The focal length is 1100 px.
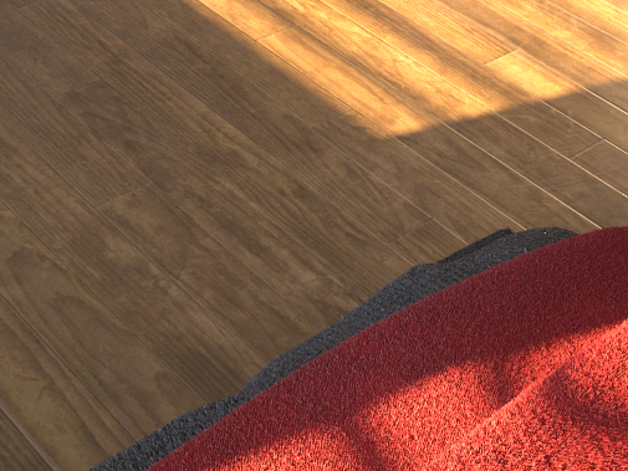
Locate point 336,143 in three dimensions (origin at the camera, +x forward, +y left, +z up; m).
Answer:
(2.11, -0.04, 0.18)

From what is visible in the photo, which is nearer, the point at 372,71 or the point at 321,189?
the point at 321,189

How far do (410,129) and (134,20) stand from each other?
68 cm

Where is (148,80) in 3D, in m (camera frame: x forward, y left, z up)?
(2.23, 0.33, 0.31)

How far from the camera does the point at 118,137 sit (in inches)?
82.0

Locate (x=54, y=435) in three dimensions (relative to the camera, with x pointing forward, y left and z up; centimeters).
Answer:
(156, 36, -28)

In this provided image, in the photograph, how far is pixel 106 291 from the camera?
1.77 meters

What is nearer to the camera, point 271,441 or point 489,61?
point 271,441

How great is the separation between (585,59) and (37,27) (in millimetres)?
1177

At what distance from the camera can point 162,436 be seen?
1050 mm

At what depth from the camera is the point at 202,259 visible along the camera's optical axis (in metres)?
1.84

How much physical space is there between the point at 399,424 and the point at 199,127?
4.22 feet

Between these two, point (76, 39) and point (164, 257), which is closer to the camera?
point (164, 257)

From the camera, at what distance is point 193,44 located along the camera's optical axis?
2.34 m

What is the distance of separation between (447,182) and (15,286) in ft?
2.58

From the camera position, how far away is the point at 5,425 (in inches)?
61.7

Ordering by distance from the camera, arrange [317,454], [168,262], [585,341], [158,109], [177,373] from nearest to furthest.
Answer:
[317,454] < [585,341] < [177,373] < [168,262] < [158,109]

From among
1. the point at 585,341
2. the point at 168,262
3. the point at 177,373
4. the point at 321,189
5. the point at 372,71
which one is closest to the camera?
the point at 585,341

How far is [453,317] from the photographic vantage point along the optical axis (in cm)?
103

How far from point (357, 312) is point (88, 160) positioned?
0.90 meters

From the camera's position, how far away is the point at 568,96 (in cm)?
228

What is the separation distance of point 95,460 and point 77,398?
12 cm

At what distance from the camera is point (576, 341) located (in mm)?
1017
